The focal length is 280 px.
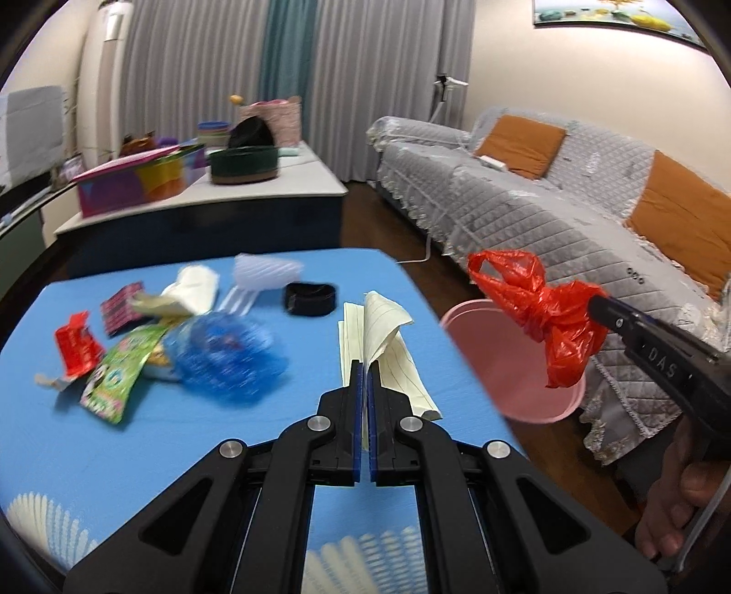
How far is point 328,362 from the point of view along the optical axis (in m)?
0.273

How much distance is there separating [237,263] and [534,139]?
154.6 centimetres

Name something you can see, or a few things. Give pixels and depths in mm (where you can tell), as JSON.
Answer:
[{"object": "red wrapper", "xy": [76, 343]}, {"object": "blue plastic bag", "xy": [228, 352], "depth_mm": 215}, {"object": "red bag", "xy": [543, 306], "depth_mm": 187}, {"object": "low cabinet", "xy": [205, 192], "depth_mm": 394}, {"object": "pink bucket", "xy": [511, 360], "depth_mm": 474}, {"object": "green snack pouch", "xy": [119, 374]}]

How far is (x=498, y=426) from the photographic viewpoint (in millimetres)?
224

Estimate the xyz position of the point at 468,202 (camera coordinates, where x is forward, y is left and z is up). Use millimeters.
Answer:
(887, -355, 329)

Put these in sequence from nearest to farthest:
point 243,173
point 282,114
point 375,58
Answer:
point 243,173
point 282,114
point 375,58

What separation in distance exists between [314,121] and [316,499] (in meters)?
2.260

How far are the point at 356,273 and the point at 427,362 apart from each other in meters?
0.184

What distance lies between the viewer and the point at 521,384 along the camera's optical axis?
0.461 meters

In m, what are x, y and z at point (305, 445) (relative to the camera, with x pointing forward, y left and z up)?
(0.067, 0.016, -0.040)

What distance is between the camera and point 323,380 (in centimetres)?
25.5

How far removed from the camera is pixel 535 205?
2.047 feet

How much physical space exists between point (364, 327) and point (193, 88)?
2.363 meters

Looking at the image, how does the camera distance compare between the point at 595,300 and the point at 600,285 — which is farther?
the point at 600,285

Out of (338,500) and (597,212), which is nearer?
(338,500)

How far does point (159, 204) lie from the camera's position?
34.5 cm

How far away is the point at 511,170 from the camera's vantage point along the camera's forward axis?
3.937ft

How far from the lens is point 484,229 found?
2.728ft
